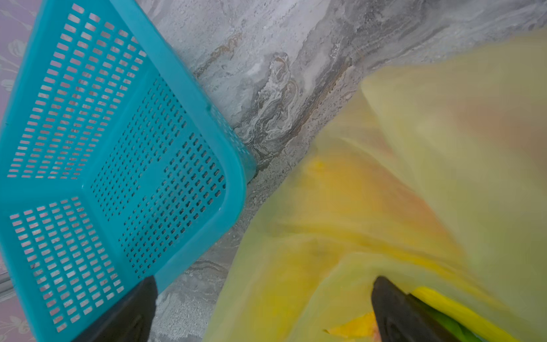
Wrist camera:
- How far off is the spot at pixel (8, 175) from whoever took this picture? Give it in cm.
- About 28.4 centimetres.
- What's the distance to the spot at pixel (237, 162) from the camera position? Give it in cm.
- 13.1 centimetres or so.
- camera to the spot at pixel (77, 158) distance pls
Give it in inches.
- The camera is 12.7 inches from the spot at pixel (77, 158).
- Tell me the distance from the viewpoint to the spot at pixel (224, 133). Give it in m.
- The spot at pixel (224, 133) sits about 0.136 metres away.
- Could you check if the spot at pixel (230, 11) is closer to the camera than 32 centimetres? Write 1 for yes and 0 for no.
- 1
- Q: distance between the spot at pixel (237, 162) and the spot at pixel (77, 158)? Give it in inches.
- Roughly 13.2 inches in a straight line.
